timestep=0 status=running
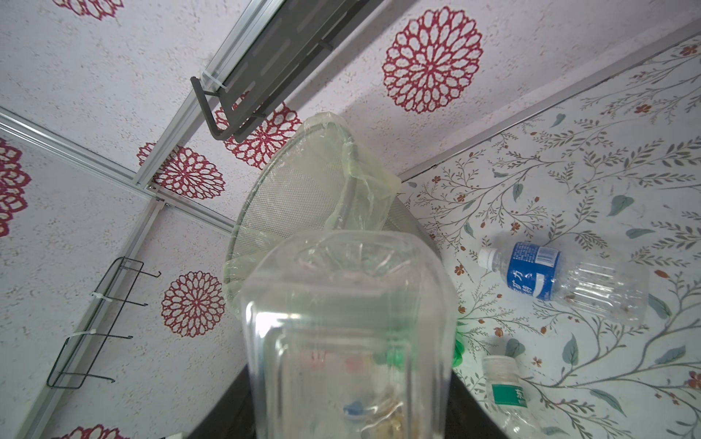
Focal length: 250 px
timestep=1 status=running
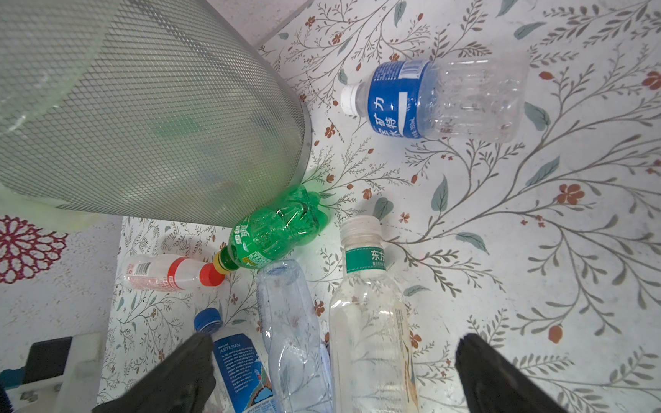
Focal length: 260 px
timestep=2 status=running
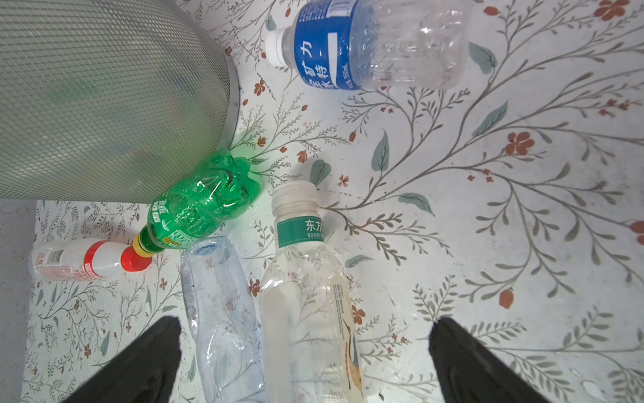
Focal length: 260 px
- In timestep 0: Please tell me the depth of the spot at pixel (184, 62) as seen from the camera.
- 44.2 centimeters
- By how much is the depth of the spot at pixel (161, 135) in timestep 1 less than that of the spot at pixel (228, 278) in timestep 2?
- 4.0 centimeters
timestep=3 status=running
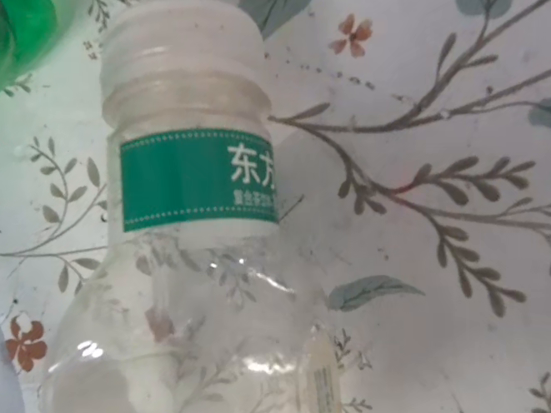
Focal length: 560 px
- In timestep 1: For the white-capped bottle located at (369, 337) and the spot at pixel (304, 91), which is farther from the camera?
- the spot at pixel (304, 91)
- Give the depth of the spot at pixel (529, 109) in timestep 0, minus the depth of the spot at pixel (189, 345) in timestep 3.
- 35.9 centimeters
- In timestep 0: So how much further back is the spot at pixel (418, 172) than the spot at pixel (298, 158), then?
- 17.2 centimeters
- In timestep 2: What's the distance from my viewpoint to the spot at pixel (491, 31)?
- 19.6 centimeters
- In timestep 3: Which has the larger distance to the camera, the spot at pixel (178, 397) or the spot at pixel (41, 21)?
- the spot at pixel (41, 21)
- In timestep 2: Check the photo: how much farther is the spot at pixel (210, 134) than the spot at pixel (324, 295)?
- 8.9 centimeters
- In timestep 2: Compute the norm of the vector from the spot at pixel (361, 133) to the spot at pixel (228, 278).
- 17.7 centimeters
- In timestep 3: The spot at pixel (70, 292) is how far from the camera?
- 17.6 centimeters
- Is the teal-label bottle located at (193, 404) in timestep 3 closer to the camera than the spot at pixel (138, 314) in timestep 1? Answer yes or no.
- yes
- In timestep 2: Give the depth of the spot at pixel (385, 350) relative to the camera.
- 20.8 centimeters
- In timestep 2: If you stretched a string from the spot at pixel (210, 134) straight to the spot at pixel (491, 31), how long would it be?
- 26.3 centimeters
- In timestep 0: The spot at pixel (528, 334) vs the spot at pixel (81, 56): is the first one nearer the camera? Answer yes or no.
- yes
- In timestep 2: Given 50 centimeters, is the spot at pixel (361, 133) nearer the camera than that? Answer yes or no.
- yes
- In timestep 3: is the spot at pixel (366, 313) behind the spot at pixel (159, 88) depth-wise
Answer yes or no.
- yes
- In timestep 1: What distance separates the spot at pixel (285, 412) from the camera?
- 26.8 centimeters
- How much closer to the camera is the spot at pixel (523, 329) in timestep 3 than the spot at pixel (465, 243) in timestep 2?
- 5.4 centimeters
